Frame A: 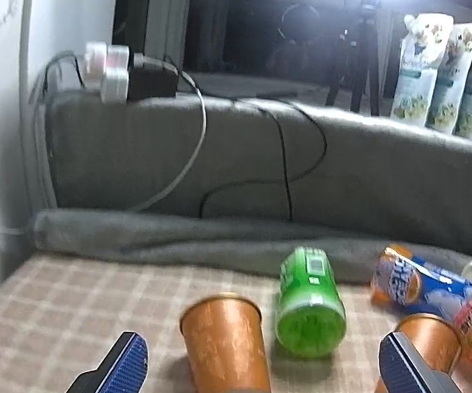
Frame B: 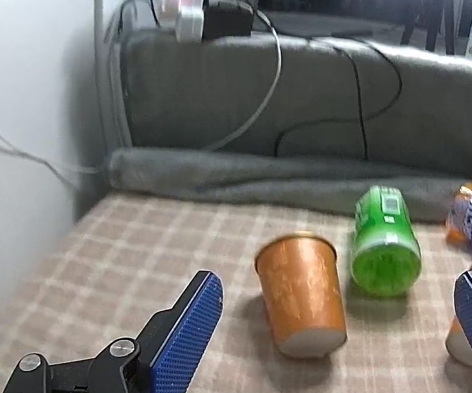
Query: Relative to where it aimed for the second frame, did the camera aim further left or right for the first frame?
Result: right
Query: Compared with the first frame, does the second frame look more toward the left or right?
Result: left
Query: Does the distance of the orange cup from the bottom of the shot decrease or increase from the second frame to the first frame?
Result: decrease
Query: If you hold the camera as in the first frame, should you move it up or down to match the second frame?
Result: down
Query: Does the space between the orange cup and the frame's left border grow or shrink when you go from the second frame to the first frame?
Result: shrink
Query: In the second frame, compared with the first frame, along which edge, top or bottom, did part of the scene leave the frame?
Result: top
